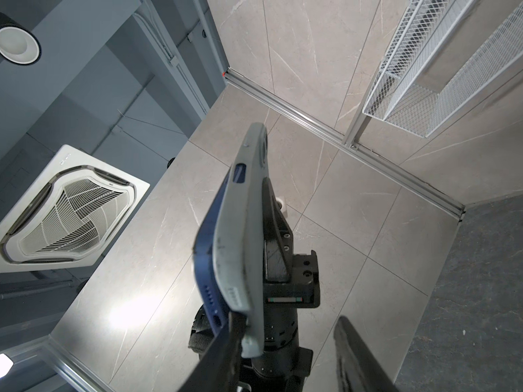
The TCP must translate sideways to align with the blue-edged phone at pixel (x=215, y=306), by 26 millimetres left.
